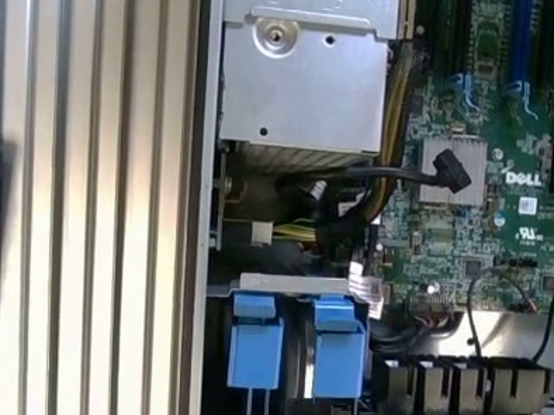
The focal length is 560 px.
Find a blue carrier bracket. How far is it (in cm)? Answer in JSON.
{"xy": [256, 335], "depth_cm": 22.7}
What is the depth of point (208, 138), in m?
0.203
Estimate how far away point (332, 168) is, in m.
0.276
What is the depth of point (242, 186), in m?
0.251
